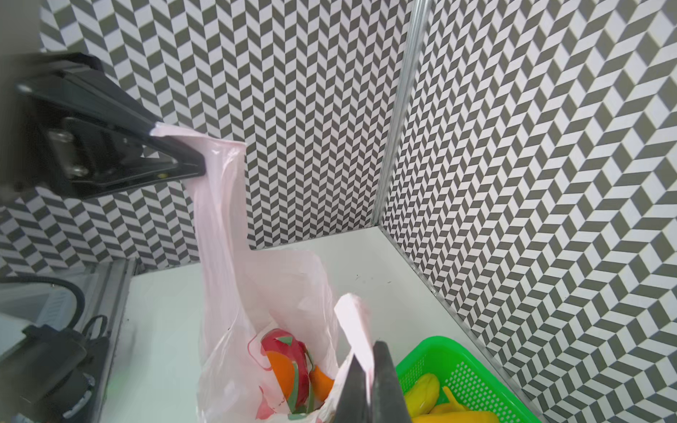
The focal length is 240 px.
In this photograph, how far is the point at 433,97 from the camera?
2.034 feet

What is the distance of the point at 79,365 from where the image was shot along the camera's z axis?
45.1 cm

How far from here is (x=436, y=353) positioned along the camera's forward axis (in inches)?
17.51

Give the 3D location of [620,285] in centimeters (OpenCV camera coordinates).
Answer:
(42.5, 10.4, 32.1)

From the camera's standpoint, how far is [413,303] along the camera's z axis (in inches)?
25.30

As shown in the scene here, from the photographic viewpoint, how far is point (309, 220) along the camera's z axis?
2.720 feet

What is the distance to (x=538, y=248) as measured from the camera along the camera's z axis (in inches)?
16.54

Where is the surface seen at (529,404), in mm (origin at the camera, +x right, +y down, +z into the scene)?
(397, 377, 453)

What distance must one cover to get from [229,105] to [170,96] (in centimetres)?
10.7

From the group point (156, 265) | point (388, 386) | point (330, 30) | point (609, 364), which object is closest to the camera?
point (388, 386)

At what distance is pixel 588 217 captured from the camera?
0.350 metres

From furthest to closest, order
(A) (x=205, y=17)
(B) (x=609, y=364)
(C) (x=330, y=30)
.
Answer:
(C) (x=330, y=30), (A) (x=205, y=17), (B) (x=609, y=364)

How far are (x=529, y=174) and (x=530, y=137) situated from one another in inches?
2.45

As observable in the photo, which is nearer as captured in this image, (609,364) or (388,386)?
(388,386)

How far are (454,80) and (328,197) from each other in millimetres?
465

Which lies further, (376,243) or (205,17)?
(376,243)

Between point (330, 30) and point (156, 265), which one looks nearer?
point (330, 30)

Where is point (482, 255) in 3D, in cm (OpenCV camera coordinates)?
(33.4, 9.6, 52.8)

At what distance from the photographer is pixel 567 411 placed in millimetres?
394

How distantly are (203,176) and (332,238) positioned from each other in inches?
26.15

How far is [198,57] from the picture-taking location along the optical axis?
51.6 centimetres

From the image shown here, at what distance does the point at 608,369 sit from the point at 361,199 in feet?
2.269
